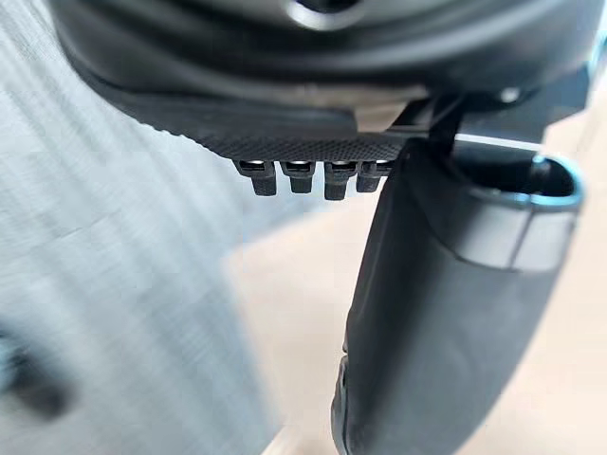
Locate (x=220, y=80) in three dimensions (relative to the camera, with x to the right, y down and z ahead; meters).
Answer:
(-0.015, -0.025, 0.044)

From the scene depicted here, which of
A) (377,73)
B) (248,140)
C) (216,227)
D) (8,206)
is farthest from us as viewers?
(216,227)

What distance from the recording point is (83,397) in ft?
1.77

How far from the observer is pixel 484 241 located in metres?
0.04

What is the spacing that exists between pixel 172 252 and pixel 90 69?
0.67 m

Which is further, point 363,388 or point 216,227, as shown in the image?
point 216,227

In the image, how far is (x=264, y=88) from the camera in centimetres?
4.5

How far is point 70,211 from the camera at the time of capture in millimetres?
539

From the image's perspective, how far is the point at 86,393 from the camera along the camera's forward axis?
1.782 ft

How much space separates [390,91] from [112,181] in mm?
701

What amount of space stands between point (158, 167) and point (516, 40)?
734mm

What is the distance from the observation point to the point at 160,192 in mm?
644

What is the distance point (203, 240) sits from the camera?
0.70m

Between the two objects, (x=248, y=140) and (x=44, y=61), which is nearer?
(x=248, y=140)

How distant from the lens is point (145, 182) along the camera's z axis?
2.054 feet

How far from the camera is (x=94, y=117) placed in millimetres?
577

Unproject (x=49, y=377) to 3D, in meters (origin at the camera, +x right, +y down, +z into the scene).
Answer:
(-0.490, 0.251, 0.511)

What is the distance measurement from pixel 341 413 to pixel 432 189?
6.1 centimetres

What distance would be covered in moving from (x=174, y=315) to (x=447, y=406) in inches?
27.67

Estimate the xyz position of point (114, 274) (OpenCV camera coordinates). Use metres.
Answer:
(-0.415, 0.068, 0.582)

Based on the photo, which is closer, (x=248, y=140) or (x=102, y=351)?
(x=248, y=140)

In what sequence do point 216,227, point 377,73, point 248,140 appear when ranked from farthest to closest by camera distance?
point 216,227, point 248,140, point 377,73

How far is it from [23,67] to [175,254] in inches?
17.42
